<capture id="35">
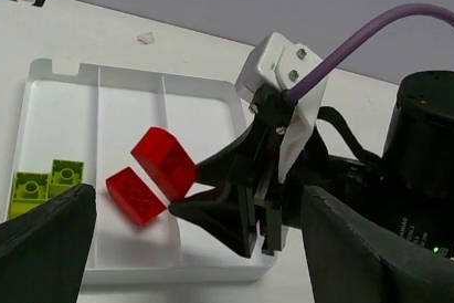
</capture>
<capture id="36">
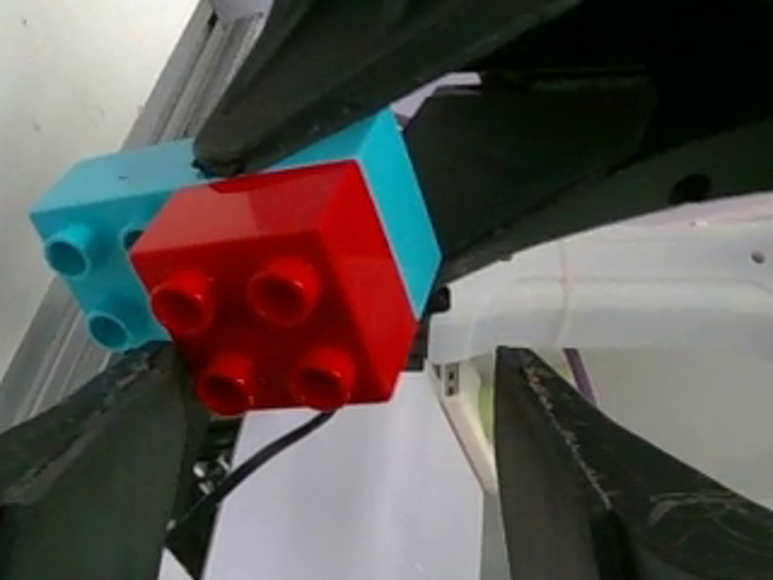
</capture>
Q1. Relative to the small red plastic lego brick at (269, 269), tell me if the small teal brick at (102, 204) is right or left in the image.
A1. Left.

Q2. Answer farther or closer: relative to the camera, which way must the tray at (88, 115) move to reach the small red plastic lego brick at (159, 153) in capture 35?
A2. Closer.

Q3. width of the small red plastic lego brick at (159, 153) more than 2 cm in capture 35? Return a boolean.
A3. True

